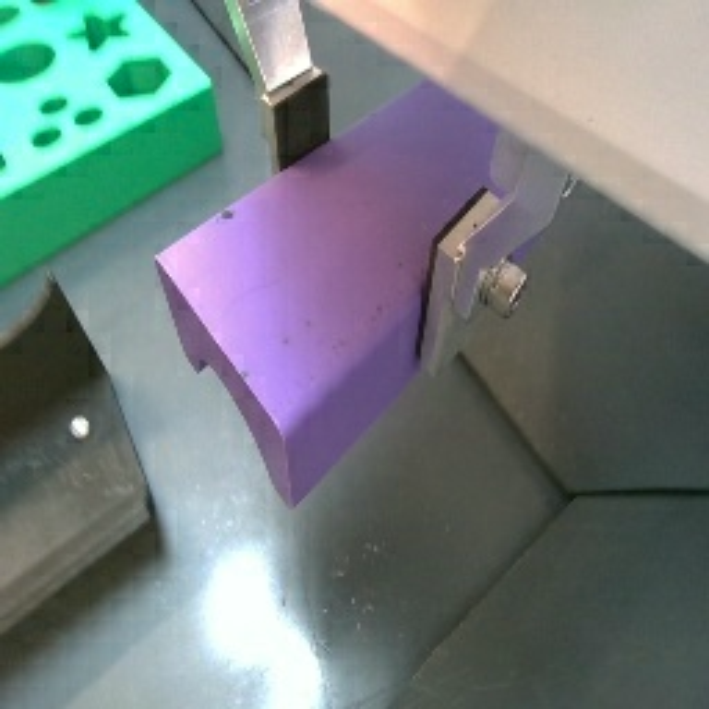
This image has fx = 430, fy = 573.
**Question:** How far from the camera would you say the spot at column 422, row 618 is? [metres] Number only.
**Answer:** 0.231

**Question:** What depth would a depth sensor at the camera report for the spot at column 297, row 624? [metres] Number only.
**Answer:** 0.228

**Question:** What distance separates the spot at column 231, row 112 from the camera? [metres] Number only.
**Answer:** 0.423

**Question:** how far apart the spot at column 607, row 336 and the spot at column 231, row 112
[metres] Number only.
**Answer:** 0.360

